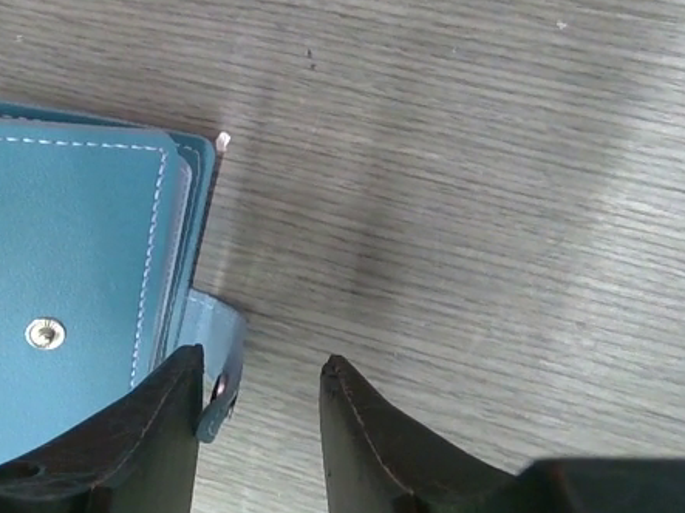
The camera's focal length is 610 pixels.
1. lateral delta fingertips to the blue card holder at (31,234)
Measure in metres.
left by 0.048 m
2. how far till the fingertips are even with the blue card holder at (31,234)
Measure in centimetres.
1.1 cm
